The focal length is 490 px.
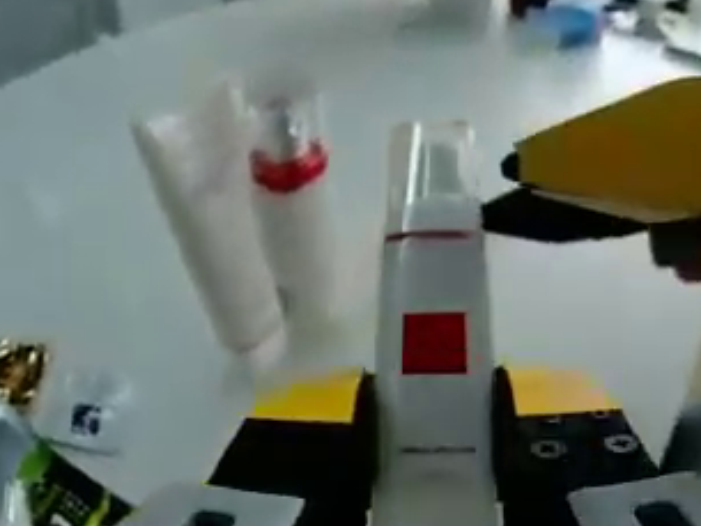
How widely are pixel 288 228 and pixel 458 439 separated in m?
0.184

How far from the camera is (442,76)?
0.648 metres

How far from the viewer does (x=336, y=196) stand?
1.472ft

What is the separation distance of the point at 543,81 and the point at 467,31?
0.829 ft

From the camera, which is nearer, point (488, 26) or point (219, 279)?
point (219, 279)

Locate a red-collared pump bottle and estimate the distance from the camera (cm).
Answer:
(290,207), 25.7 cm

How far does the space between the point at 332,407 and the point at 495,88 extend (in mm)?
608

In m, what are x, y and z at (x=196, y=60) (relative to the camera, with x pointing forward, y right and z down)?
(0.754, -0.273, -0.331)

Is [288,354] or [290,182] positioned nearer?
[290,182]

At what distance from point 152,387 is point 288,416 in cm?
24.6

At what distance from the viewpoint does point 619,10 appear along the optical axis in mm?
860

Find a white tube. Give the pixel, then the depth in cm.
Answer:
(205, 230), 22.3 cm

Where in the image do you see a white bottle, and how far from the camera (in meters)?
[433,276], 0.118 meters

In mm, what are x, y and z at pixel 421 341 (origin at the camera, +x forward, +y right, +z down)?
(112, 16, 18)

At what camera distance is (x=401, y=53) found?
72.1 cm

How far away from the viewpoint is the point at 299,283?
0.968ft

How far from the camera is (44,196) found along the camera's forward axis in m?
0.471

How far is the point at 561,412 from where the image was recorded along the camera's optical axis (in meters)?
0.086

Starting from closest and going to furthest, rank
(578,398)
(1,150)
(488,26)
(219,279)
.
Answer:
1. (578,398)
2. (219,279)
3. (1,150)
4. (488,26)

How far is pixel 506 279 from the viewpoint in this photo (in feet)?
1.169

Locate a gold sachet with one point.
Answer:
(10, 368)

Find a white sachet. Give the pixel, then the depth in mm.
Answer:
[93, 407], 288 mm
